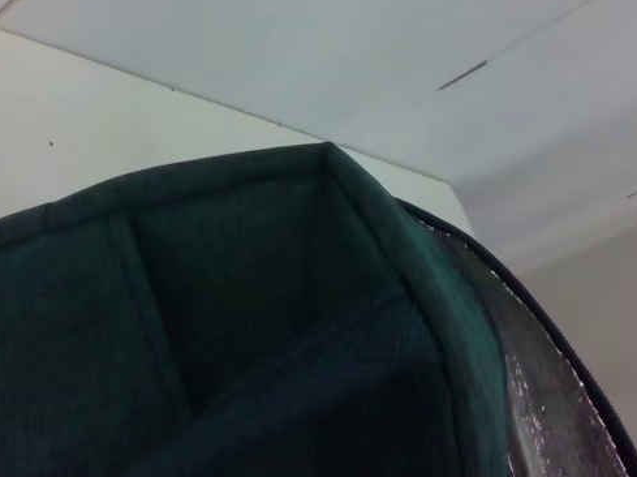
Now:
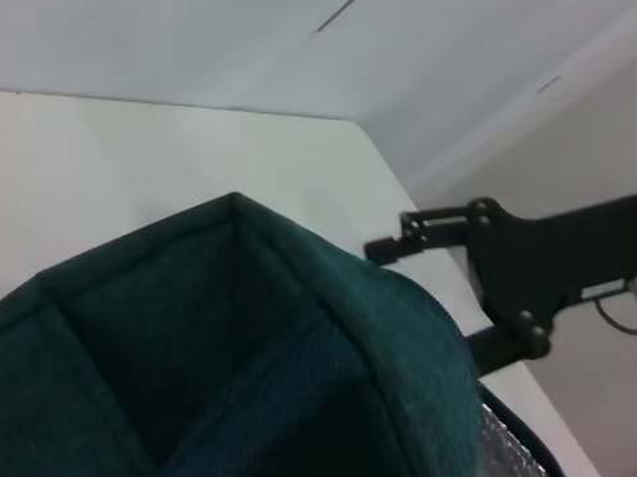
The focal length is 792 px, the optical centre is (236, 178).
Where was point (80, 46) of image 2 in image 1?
[234, 57]
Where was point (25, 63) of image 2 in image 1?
[185, 63]
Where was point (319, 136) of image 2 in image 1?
[414, 189]
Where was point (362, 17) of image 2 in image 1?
[483, 85]
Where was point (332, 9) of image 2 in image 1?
[458, 71]
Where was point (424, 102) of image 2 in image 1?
[517, 180]
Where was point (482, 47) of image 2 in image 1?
[586, 139]
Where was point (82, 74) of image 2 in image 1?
[227, 84]
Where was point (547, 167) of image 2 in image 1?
[622, 275]
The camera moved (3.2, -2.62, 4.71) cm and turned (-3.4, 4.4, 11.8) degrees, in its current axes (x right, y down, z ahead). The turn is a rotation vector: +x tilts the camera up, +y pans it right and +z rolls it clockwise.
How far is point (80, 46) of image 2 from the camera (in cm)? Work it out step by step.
In image 1: (234, 57)
Lens distortion: small
With the camera's turn undone = (234, 57) rotated by (3.4, -4.4, -11.8) degrees = (143, 17)
Disparity in x = 143 - 80 = 63 px
Pixels from centre = 143 - 236 = -93 px
Depth = (focal length · move right - pixels from centre · move ahead) / disparity = (792 · 3.2 - (-93) · 4.71) / 63 = (2534.4 - (-438.03)) / 63 = 2972.43 / 63 = 47.2 cm
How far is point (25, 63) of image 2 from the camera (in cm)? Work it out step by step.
In image 1: (185, 63)
Lens distortion: small
With the camera's turn undone = (185, 63) rotated by (3.4, -4.4, -11.8) degrees = (95, 33)
Disparity in x = 95 - 25 = 70 px
Pixels from centre = 95 - 236 = -141 px
Depth = (focal length · move right - pixels from centre · move ahead) / disparity = (792 · 3.2 - (-141) · 4.71) / 70 = (2534.4 - (-664.11)) / 70 = 3198.51 / 70 = 45.7 cm
